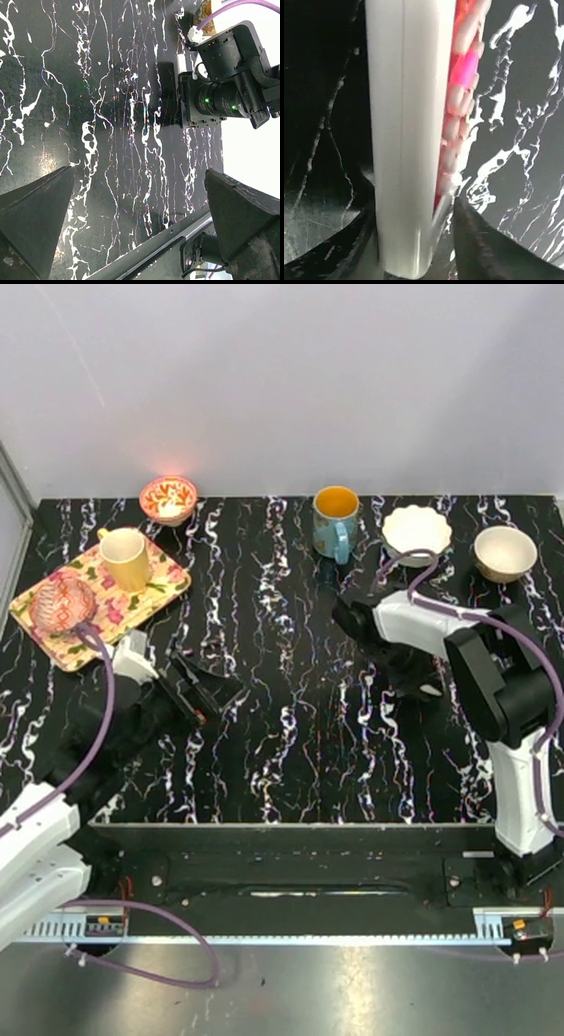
By my estimate, the remote control seen at (403, 103) is 8.9 cm from the camera.
The photo places point (464, 219) at a depth of 11.9 cm.
The estimated depth of point (522, 152) from the camera is 20.4 cm.
